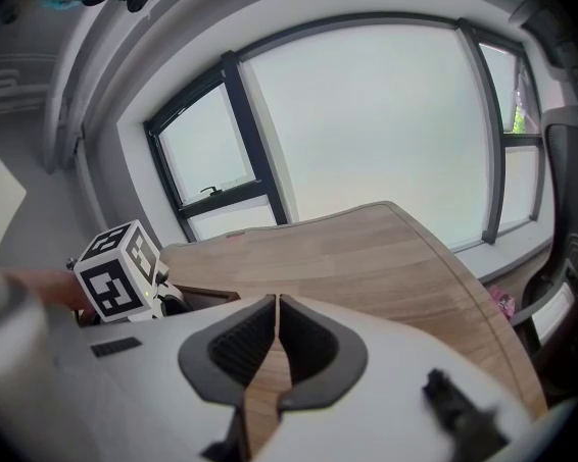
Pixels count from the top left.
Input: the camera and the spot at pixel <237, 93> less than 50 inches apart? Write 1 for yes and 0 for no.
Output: 1
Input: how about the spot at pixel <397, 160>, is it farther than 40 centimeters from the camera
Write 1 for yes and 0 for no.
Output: 1
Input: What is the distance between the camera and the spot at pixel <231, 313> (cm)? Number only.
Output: 8.0
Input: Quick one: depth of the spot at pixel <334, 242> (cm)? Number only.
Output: 41.7
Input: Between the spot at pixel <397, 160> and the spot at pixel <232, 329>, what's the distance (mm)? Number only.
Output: 1081
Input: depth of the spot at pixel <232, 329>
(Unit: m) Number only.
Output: 0.067
